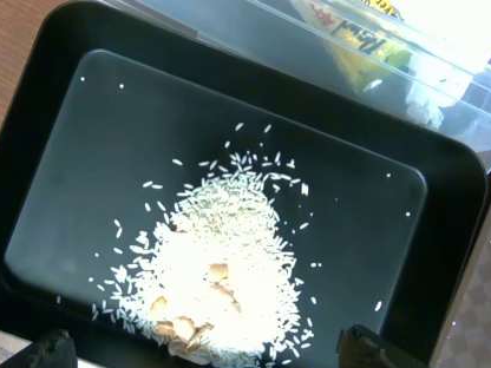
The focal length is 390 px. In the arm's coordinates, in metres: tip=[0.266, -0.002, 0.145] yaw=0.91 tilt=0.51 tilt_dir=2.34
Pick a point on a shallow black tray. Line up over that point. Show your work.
Shallow black tray: pixel (133, 98)
Where the gripper would land: (183, 276)
Offset right in the image ≈ -0.033 m
Offset up in the image ≈ 0.114 m
Image right, in the arm's axes = (cos(yaw), sin(yaw)) = (cos(0.91), sin(0.91)) = (0.614, 0.790)
Image up, in the arm's axes = (-sin(yaw), cos(yaw)) = (-0.790, 0.614)
Move = offset right * image right + offset up * image up = -0.033 * (0.614, 0.790) + 0.114 * (-0.790, 0.614) = (-0.110, 0.044) m
Goal = tip + move = (0.266, -0.002) + (-0.110, 0.044) = (0.156, 0.042) m
Length of the move = sqrt((-0.110)^2 + 0.044^2) = 0.118 m
Lined up already (within 0.02 m)? 0.118 >= 0.02, so no
